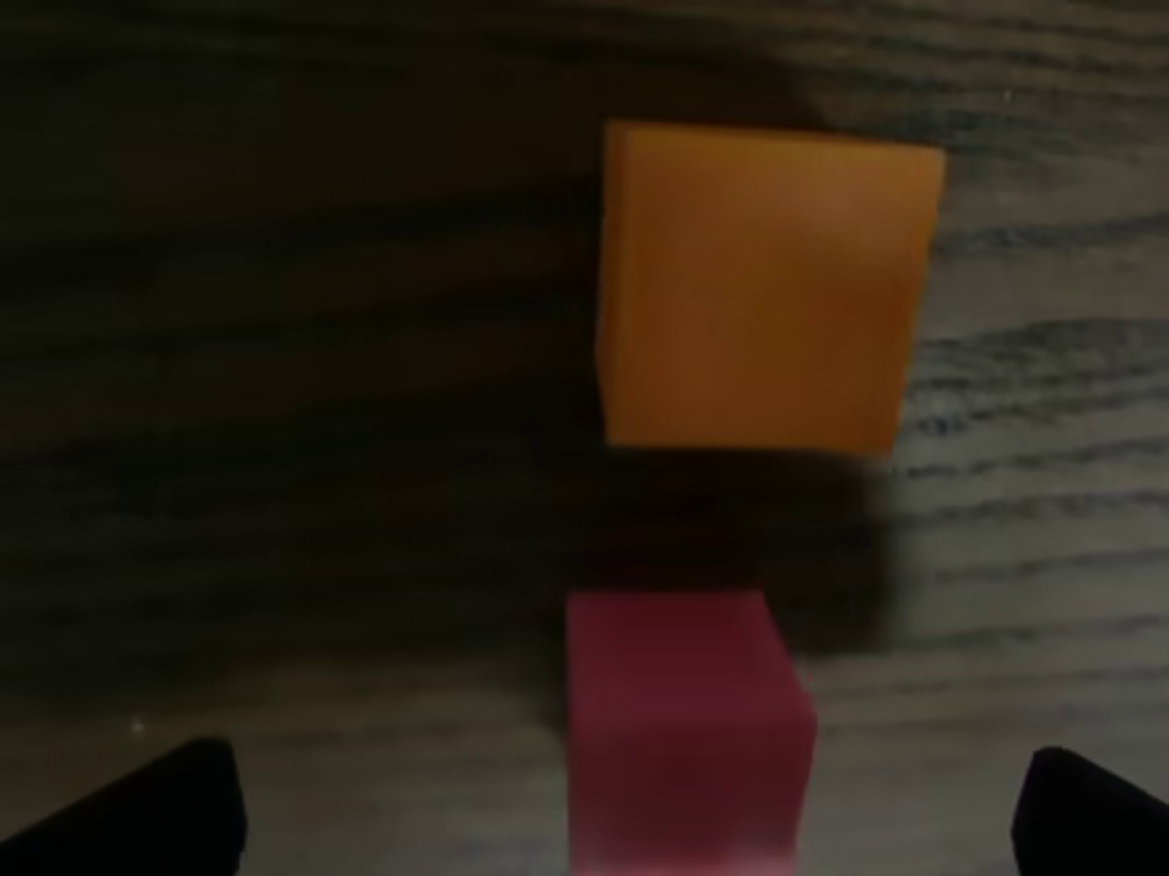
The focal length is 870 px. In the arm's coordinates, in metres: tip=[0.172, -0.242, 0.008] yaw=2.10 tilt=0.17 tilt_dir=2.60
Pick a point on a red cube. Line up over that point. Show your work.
Red cube: at (688, 738)
Spot straight below the gripper: (619, 800)
Offset right in the picture ≈ 0.008 m
Offset up in the picture ≈ 0.013 m
Picture right, in the arm's axes = (cos(yaw), sin(yaw)) = (cos(2.10), sin(2.10)) = (-0.505, 0.863)
Picture up, in the arm's axes = (-sin(yaw), cos(yaw)) = (-0.863, -0.505)
Move = offset right * picture right + offset up * picture up = 0.008 * (-0.505, 0.863) + 0.013 * (-0.863, -0.505) = (-0.015, 0.000) m
Target = tip + move = (0.172, -0.242) + (-0.015, 0.000) = (0.157, -0.242) m
Distance to move = sqrt((-0.015)^2 + 0.000^2) = 0.015 m
Lined up already (within 0.02 m)? 0.015 < 0.02, so yes
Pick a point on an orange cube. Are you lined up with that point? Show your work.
Orange cube: at (770, 286)
Spot straight below the gripper: (619, 800)
Offset right in the picture ≈ 0.013 m
Offset up in the picture ≈ 0.057 m
Picture right, in the arm's axes = (cos(yaw), sin(yaw)) = (cos(2.10), sin(2.10)) = (-0.505, 0.863)
Picture up, in the arm's axes = (-sin(yaw), cos(yaw)) = (-0.863, -0.505)
Move = offset right * picture right + offset up * picture up = 0.013 * (-0.505, 0.863) + 0.057 * (-0.863, -0.505) = (-0.056, -0.018) m
Target = tip + move = (0.172, -0.242) + (-0.056, -0.018) = (0.116, -0.260) m
Distance to move = sqrt((-0.056)^2 + (-0.018)^2) = 0.059 m
Lined up (within 0.02 m)? 0.059 >= 0.02, so no
